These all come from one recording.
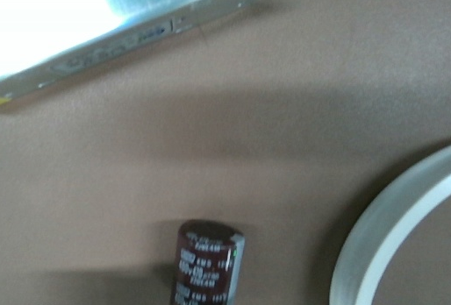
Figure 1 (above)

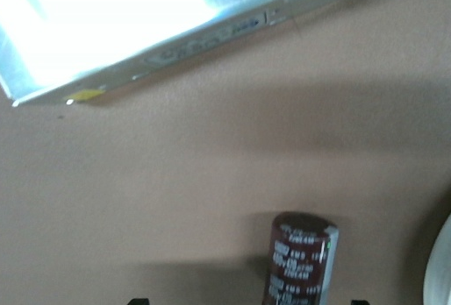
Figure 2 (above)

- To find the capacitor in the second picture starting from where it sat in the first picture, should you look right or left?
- right
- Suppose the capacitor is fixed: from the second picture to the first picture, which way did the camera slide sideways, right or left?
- right
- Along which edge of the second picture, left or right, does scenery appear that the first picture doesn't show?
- left
